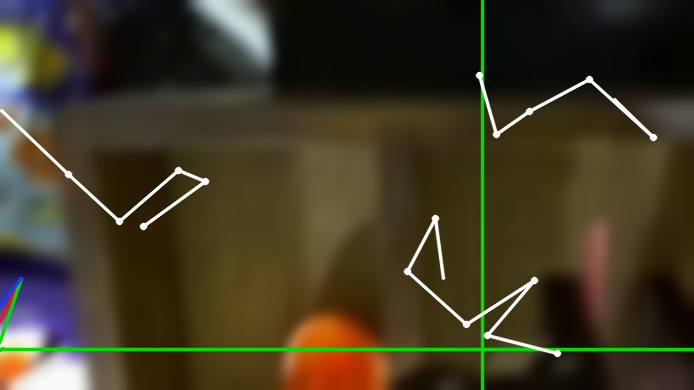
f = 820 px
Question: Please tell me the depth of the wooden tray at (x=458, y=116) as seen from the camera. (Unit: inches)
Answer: Somewhere near 6.7 inches.

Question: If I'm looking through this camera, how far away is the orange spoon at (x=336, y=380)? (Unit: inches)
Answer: Roughly 8.5 inches.

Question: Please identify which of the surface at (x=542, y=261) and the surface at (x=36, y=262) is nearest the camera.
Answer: Going with the surface at (x=542, y=261).

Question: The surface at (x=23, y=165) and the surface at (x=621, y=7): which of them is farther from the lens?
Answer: The surface at (x=23, y=165) is farther.

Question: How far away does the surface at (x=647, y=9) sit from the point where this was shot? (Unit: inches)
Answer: Estimated at 8.1 inches.

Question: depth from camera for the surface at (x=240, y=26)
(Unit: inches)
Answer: The depth is 25.2 inches.

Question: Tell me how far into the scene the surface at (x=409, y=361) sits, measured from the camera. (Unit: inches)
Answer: It's 7.3 inches away.

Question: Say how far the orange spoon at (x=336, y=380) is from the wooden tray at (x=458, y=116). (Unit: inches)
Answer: Somewhere around 3.3 inches.

